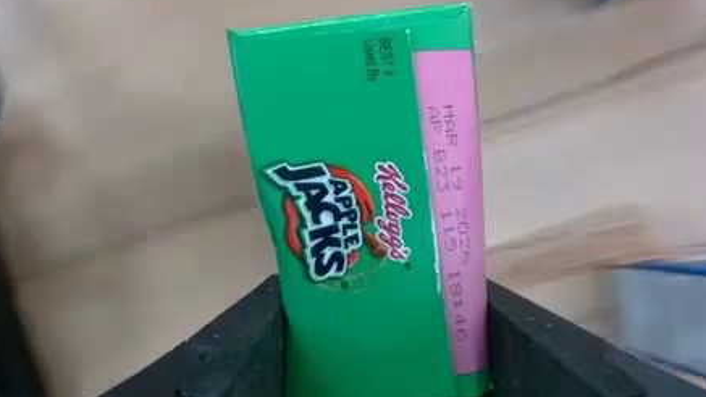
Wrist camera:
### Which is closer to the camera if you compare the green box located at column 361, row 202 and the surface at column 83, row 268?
the green box located at column 361, row 202

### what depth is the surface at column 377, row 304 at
about 8.5 centimetres

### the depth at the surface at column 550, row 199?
about 25.7 centimetres

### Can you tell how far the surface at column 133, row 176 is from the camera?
about 22.9 centimetres

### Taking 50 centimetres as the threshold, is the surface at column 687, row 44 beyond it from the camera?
no

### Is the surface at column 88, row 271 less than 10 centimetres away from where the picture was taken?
no

